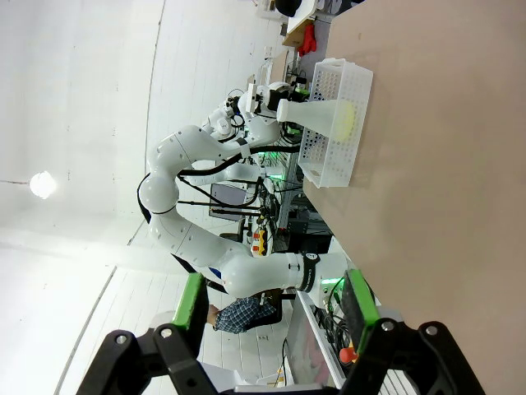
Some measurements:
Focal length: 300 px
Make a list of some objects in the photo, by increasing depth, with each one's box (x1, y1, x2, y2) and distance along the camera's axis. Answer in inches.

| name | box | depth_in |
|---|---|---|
| white plastic basket | [298, 58, 373, 188] | 24.8 |
| orange object | [339, 347, 358, 364] | 25.3 |
| red cloth | [298, 24, 316, 57] | 158.3 |

